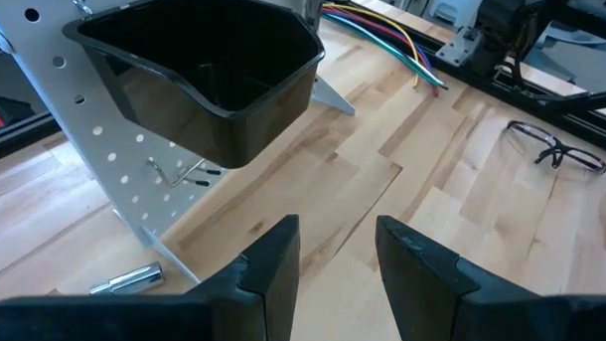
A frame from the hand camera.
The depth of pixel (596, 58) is 200.1 centimeters.
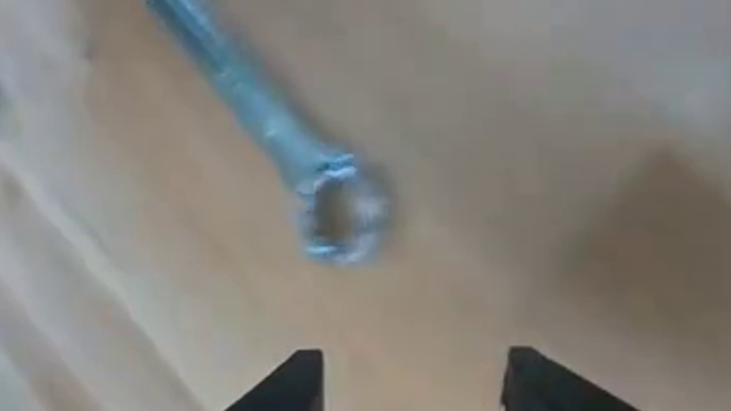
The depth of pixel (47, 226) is 21.1 centimeters.
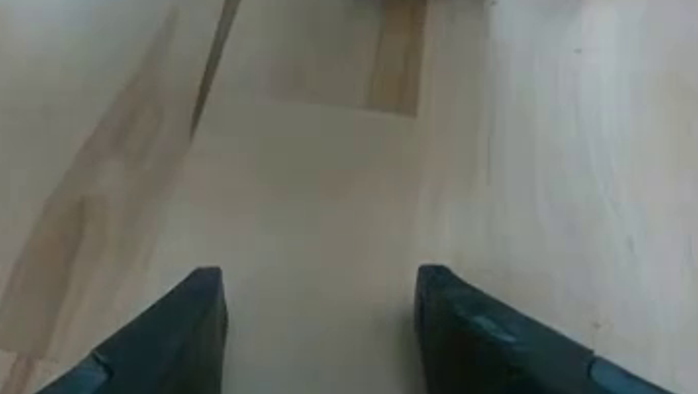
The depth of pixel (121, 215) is 11.6 centimeters.
